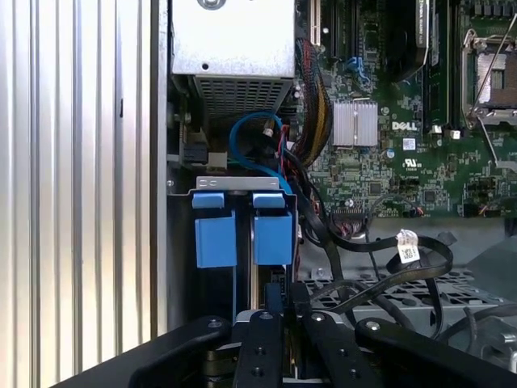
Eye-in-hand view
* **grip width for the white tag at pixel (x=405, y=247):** 1.4 cm
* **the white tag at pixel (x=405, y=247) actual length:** 2.1 cm
